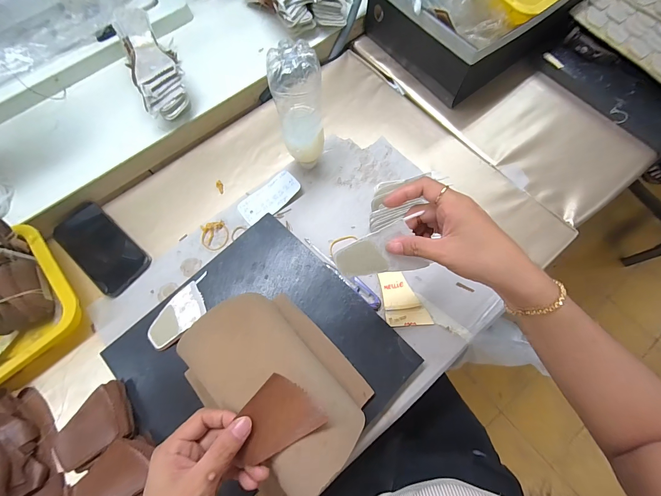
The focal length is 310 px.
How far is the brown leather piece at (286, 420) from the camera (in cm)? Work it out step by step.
Edges: (233, 463), (318, 407)
True size ≈ 8.7 cm
Apparent size = √((318 - 233)² + (463 - 407)²) = 102 px
Depth = focal length × true size / apparent size = 310 × 8.7 / 102 = 26.4 cm
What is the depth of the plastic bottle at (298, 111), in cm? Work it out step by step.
Edges: (298, 39), (304, 167)
True size ≈ 17.9 cm
Apparent size = √((304 - 298)² + (167 - 39)²) = 128 px
Depth = focal length × true size / apparent size = 310 × 17.9 / 128 = 43.4 cm
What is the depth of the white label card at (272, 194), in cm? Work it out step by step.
Edges: (243, 218), (296, 179)
True size ≈ 10.8 cm
Apparent size = √((296 - 243)² + (218 - 179)²) = 66 px
Depth = focal length × true size / apparent size = 310 × 10.8 / 66 = 50.7 cm
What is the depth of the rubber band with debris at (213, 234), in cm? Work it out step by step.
Edges: (214, 221), (214, 251)
True size ≈ 4.8 cm
Apparent size = 251 - 221 = 30 px
Depth = focal length × true size / apparent size = 310 × 4.8 / 30 = 49.6 cm
